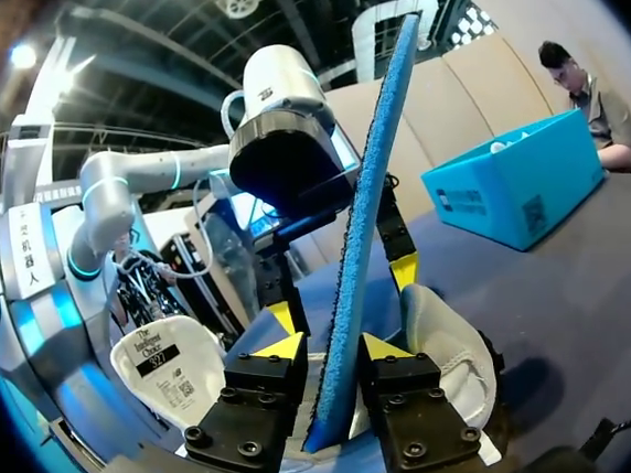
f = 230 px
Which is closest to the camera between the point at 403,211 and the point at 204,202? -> The point at 403,211
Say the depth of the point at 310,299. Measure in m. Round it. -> ~0.6 metres
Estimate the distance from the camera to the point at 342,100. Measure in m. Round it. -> ~1.8 metres
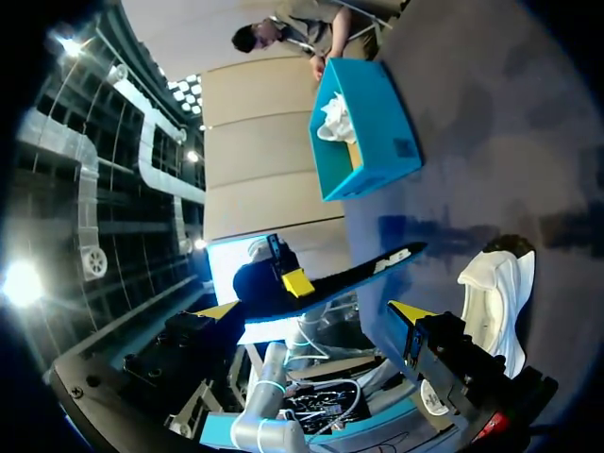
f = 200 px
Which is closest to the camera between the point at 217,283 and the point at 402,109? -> The point at 402,109
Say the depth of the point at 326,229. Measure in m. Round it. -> ~2.0 metres
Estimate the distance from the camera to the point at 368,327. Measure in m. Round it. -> ~0.8 metres
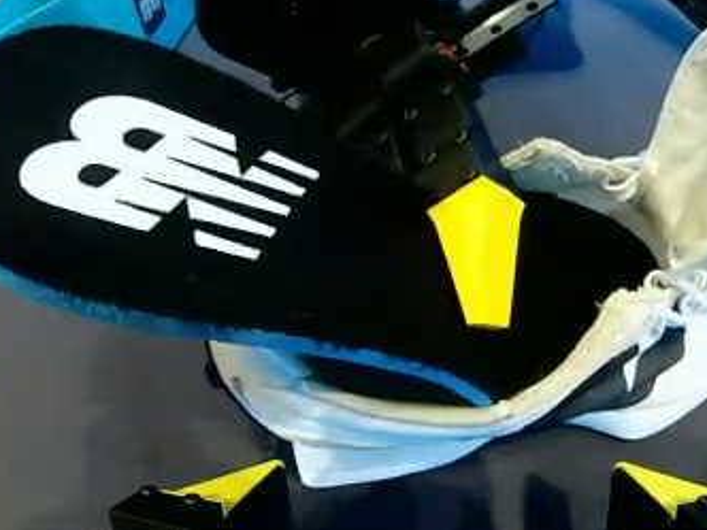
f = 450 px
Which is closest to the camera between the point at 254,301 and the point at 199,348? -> The point at 254,301
